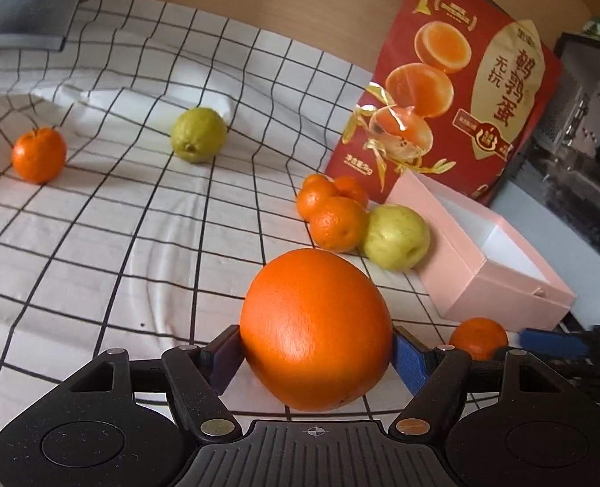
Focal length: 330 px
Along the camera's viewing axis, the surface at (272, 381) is 5in out.
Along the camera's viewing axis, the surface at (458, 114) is 15in out.
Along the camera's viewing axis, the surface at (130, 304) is 6in out.
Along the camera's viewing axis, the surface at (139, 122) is 13in out.
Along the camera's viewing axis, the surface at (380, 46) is 16in out.
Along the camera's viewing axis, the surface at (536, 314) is 11in out.
